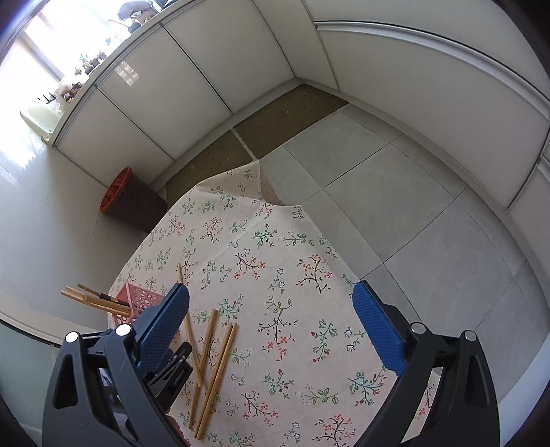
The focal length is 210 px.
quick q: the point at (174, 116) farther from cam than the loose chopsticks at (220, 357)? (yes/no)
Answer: yes
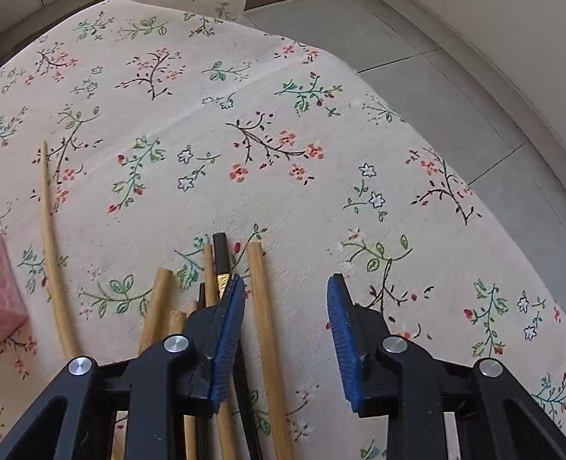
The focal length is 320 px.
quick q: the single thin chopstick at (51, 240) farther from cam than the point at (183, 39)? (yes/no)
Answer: no
